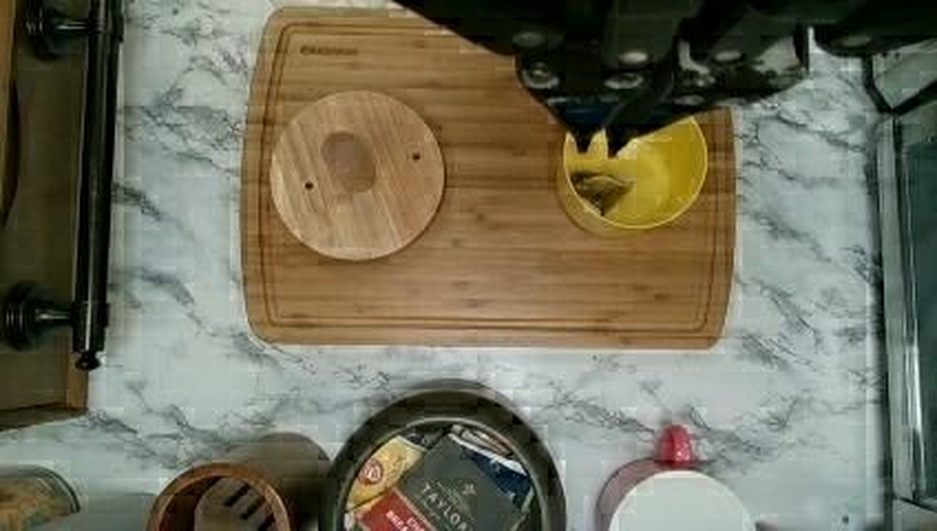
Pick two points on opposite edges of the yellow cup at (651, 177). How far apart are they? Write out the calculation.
Physical size ≈ 11.0 cm
Edge pixels: (560, 191), (706, 169)
Size in the image = √((706 - 560)² + (191 - 169)²) = 148 px
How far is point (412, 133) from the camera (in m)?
0.567
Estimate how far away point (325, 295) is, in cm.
57.6
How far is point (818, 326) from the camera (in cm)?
60.2
